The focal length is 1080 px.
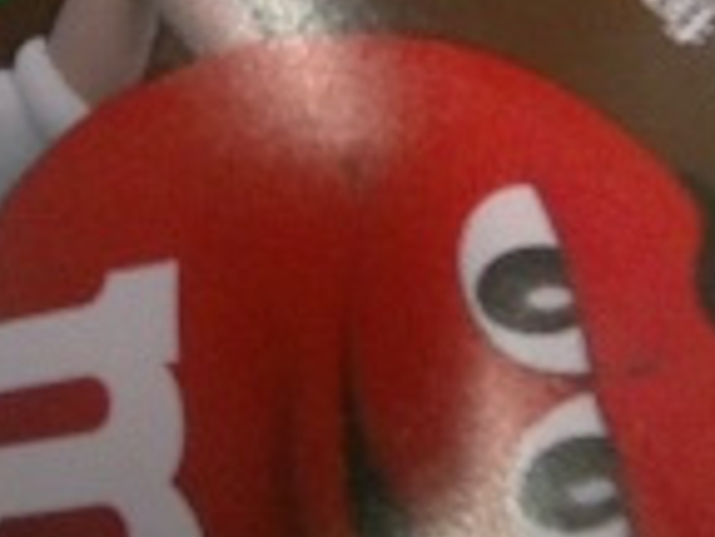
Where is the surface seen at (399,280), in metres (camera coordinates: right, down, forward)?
(0.002, 0.001, 0.063)

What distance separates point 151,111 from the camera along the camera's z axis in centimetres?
6.1

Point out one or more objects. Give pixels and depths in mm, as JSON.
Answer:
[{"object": "red lid", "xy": [310, 285], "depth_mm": 62}]

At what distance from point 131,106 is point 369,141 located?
0.54 inches

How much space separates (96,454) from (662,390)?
3.1 cm

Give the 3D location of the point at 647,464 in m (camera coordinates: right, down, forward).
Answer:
(0.015, 0.011, 0.065)

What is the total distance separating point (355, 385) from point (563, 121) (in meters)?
0.019

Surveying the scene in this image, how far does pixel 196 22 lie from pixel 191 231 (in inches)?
0.47

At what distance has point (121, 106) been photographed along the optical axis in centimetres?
6.1

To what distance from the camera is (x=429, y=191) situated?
0.063m

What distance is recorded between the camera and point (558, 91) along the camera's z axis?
6.4 cm

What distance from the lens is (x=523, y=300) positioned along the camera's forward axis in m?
0.064

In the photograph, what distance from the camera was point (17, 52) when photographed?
0.195ft

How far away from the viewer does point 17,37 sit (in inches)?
2.34

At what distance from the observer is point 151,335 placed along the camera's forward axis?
60 mm
